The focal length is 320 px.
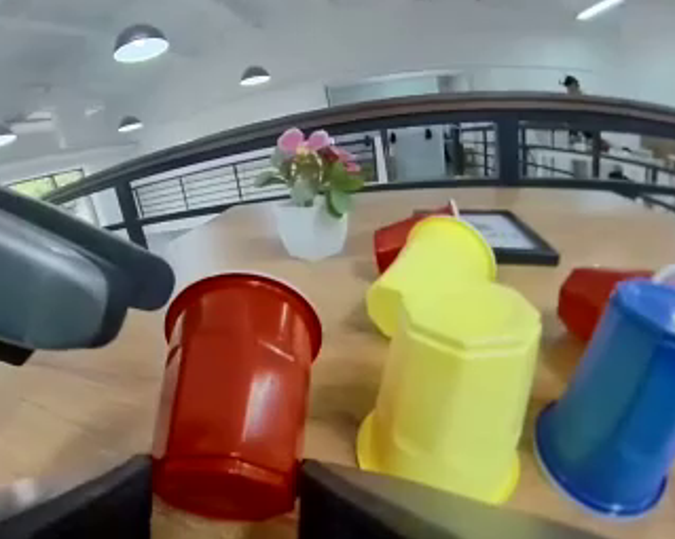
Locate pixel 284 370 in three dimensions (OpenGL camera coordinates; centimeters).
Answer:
(-1.7, -3.4, -10.5)

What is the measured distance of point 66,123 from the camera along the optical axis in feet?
12.567

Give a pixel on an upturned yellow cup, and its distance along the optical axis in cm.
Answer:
(455, 387), 9.8 cm

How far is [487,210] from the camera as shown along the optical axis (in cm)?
54.4

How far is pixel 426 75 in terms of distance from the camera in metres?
5.509

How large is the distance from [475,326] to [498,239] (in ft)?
1.126

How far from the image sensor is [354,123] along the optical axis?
34.17 inches

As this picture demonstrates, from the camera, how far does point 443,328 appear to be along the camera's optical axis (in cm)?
10.3

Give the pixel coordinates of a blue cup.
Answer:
(629,392)

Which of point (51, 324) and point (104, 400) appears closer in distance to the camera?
point (51, 324)

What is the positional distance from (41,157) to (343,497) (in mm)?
6250

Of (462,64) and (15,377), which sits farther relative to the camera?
(462,64)

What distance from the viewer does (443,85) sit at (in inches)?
223.55

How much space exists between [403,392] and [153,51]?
3379mm

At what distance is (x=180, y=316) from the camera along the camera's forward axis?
0.108m

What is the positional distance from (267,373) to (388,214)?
0.523m

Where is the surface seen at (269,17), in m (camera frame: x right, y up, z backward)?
(-0.752, 3.937, -4.341)

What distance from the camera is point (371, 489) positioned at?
0.070 meters

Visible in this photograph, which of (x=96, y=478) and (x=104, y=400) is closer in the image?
(x=96, y=478)

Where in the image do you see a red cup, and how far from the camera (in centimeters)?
[231, 387], 9.0 centimeters
